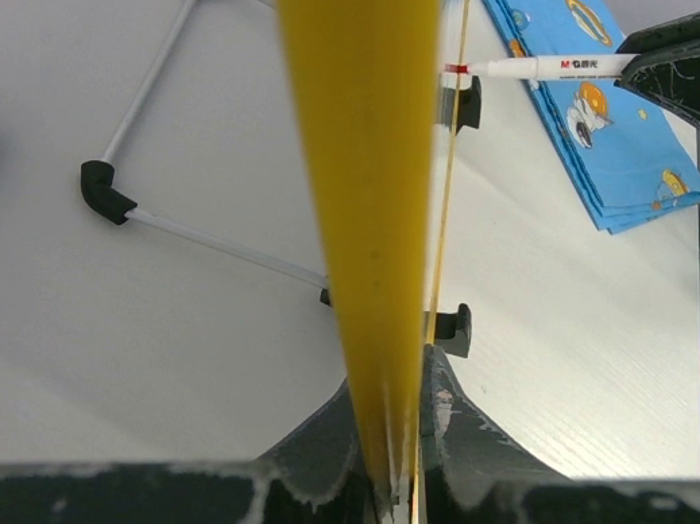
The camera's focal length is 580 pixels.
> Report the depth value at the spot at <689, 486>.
roughly 1.2 inches
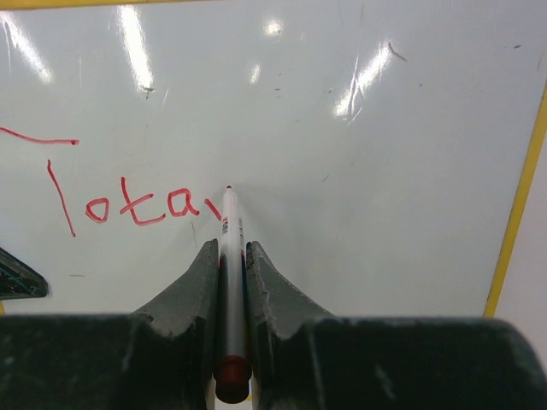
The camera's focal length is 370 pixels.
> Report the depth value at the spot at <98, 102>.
roughly 7.9 inches
